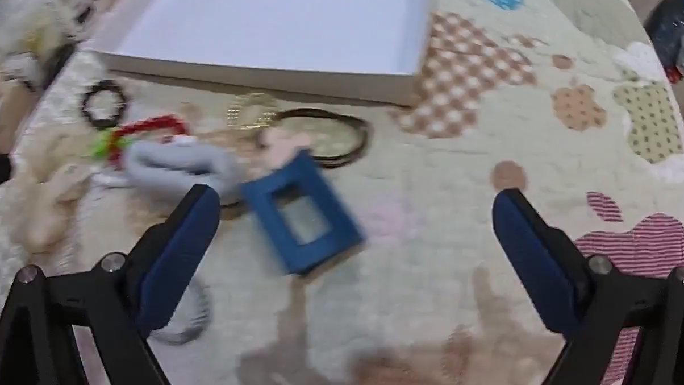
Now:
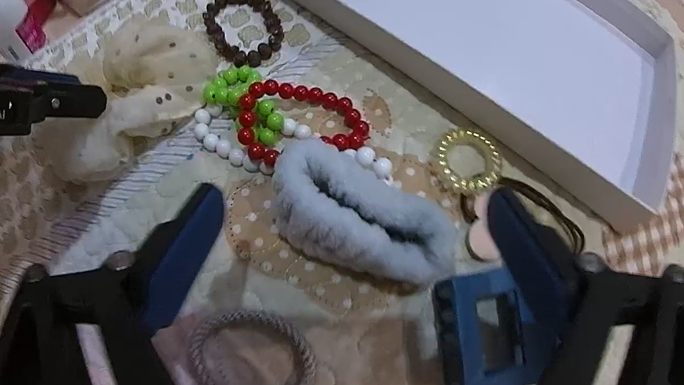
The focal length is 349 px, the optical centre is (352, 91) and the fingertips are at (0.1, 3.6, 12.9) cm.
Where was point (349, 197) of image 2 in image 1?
[160, 161]
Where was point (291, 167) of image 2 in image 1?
[129, 161]
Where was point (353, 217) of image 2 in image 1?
[164, 170]
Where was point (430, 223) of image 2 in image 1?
[207, 155]
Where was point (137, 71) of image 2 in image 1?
[48, 162]
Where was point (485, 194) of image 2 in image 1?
[272, 129]
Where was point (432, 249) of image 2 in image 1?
[216, 170]
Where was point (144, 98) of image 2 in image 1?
[59, 175]
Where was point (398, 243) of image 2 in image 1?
[195, 175]
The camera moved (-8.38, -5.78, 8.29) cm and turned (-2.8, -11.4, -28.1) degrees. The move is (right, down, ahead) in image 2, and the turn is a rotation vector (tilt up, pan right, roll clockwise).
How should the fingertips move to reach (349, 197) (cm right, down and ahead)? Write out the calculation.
In image 1: (160, 161)
Lens distortion: significant, but it mostly cancels in the depth
With the camera's turn undone = (160, 161) rotated by (2.8, 11.4, 28.1) degrees = (235, 65)
Parallax in y = 65 - 197 = -132 px
Pixels from centre = 65 - 91 = -26 px
Depth = (focal length * move down - pixels from centre * move ahead) / parallax = (349 * (-5.78) - (-26) * 8.29) / (-132) = (-2017.22 - (-215.54)) / (-132) = -1801.68 / (-132) = 13.6 cm
Right of the camera ≈ -0.1 cm
Down from the camera ≈ 4.3 cm
Offset = (right, down, depth) - fingertips = (-0.1, 4.3, 13.6) - (0.1, 3.6, 12.9) = (-0.2, 0.7, 0.7) cm
Would the fingertips close on that exact spot? yes
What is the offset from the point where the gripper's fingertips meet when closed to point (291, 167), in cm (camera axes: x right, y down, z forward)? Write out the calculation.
In image 1: (129, 161)
Lens distortion: too large to triangulate
Depth ≈ 13.2 cm
Right of the camera = (x - centre x) * depth / focal length = (291 - 352) * 13.2 / 349 = -2.3 cm
Down from the camera = (y - centre y) * depth / focal length = (167 - 91) * 13.2 / 349 = 2.9 cm
Offset = (right, down, depth) - fingertips = (-2.3, 2.9, 13.2) - (0.1, 3.6, 12.9) = (-2.4, -0.7, 0.3) cm
Would the fingertips close on that exact spot? maybe
